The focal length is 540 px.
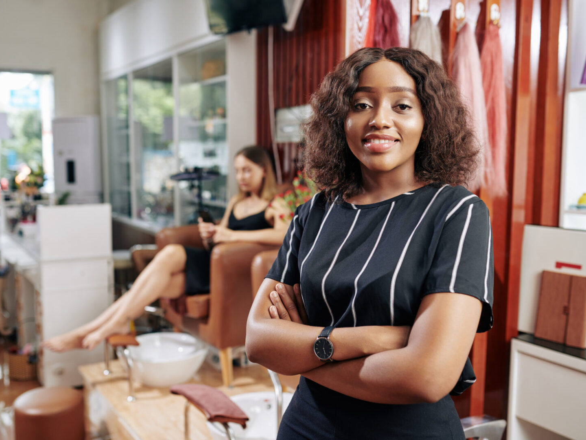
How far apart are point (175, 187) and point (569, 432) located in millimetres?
3491

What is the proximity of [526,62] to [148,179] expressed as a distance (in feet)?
12.7

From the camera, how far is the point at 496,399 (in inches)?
91.1

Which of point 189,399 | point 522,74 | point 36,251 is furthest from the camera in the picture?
point 36,251

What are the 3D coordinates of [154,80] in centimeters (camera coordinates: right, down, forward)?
(-129, -130, 499)

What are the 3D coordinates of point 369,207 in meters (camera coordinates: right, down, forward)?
(0.14, -0.02, 1.02)

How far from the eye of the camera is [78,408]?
2.63 metres

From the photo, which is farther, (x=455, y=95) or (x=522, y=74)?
(x=522, y=74)

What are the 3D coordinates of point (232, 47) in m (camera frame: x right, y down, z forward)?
(-0.43, -1.22, 3.80)

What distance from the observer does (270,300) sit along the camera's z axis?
3.59 ft

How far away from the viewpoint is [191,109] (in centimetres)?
439

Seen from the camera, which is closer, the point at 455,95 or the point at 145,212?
the point at 455,95

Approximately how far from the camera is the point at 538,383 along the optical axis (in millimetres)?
1983

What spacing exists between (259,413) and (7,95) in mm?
5209

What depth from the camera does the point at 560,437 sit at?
2.09 m

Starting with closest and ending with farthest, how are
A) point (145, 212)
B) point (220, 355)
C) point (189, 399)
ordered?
1. point (189, 399)
2. point (220, 355)
3. point (145, 212)

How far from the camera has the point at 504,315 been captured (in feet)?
7.37

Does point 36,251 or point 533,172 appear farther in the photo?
point 36,251

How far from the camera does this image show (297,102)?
3508mm

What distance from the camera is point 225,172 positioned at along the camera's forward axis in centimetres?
402

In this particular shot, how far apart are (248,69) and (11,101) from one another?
11.6ft

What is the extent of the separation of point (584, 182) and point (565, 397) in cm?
92

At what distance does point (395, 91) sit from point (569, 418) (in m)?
1.47
